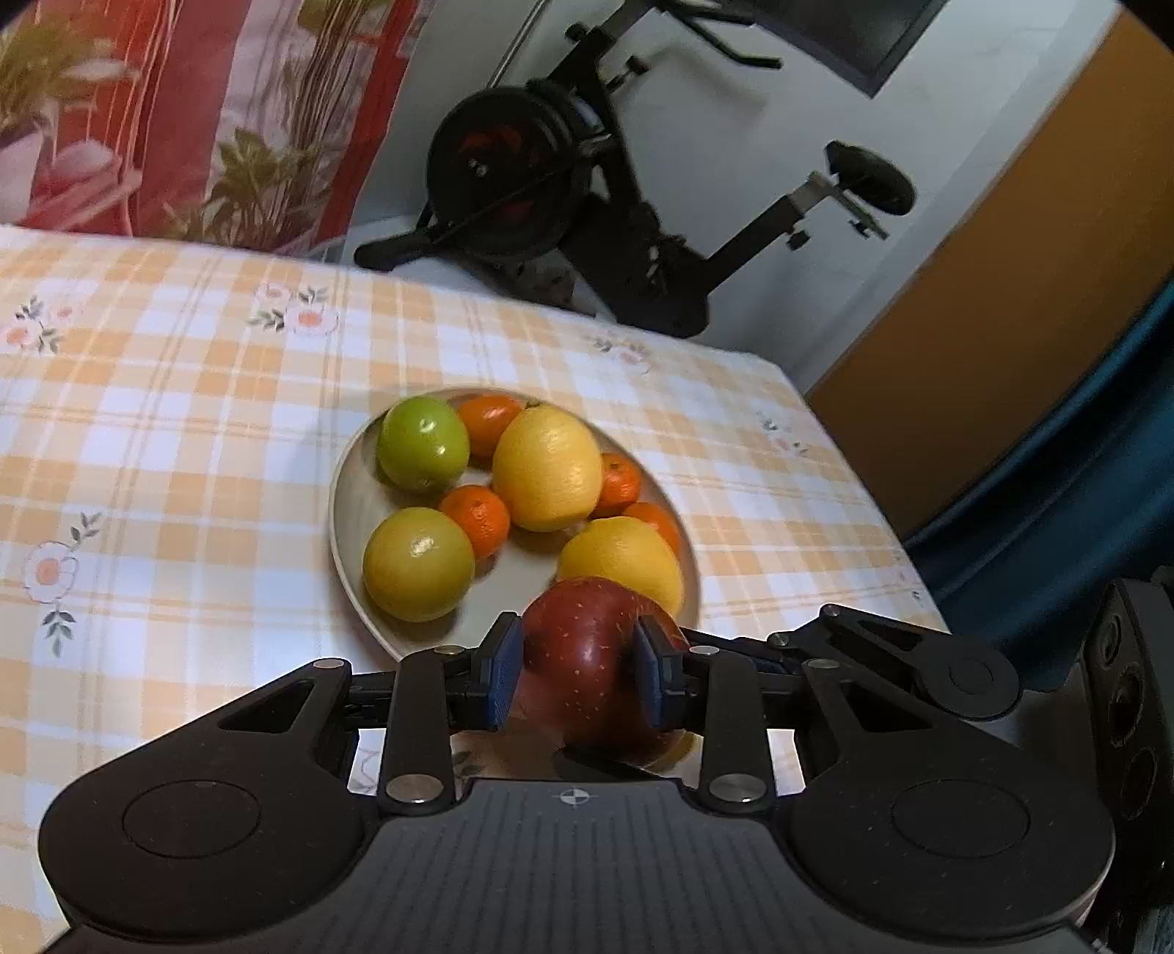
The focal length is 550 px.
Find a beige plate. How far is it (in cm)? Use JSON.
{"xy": [365, 501], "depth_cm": 24.2}
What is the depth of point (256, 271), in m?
0.323
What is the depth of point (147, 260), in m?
0.274
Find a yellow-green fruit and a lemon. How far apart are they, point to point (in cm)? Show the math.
Yellow-green fruit: pixel (417, 558), depth ≈ 20.5 cm
Lemon: pixel (625, 551), depth ≈ 24.1 cm
Difference in the image plane ≈ 8.3 cm
Depth difference = 24.1 - 20.5 = 3.6 cm
Distance = sqrt(difference in the image plane^2 + depth difference^2) = sqrt(8.3^2 + 3.6^2) = 9.0 cm
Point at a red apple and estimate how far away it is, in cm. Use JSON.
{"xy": [577, 687], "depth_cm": 14.2}
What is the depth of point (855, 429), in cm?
82.1
